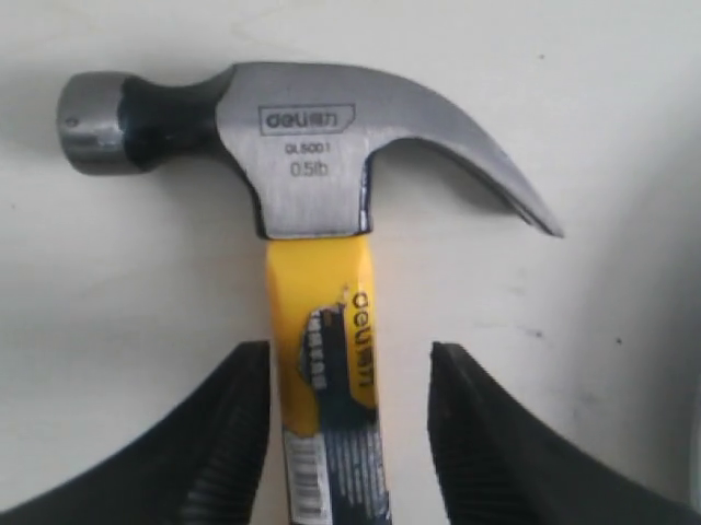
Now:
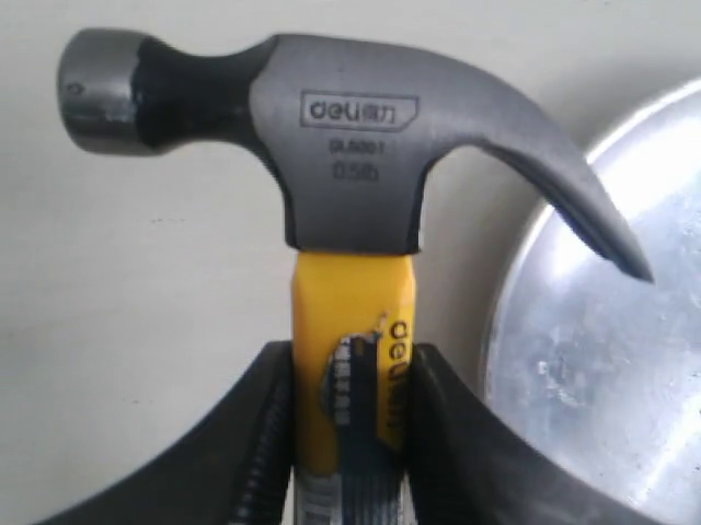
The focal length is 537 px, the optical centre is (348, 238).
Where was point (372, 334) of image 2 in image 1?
moved
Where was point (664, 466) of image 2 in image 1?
out of view
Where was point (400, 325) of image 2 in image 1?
moved
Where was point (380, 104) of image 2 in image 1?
moved
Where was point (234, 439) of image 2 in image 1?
on the gripper
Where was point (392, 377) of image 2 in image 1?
moved
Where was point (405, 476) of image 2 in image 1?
on the gripper
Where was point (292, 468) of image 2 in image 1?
on the gripper
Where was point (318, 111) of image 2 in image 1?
moved
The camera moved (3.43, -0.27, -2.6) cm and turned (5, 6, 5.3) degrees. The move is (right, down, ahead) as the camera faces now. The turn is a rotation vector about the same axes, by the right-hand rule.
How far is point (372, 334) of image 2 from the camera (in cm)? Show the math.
Same point in image 1: it moved, so can't triangulate
Depth by eye ~ 9.2 cm
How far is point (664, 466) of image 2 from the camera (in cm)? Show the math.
Same point in image 1: out of view, so can't triangulate
Depth by eye ~ 18.3 cm
